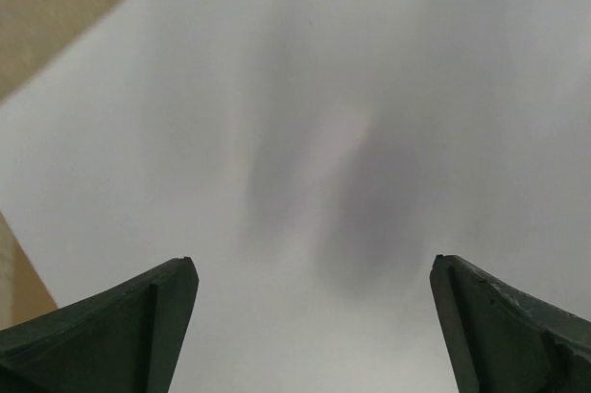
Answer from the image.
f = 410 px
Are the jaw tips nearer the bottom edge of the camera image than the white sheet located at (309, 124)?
yes

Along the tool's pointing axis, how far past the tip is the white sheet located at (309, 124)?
approximately 6.9 centimeters

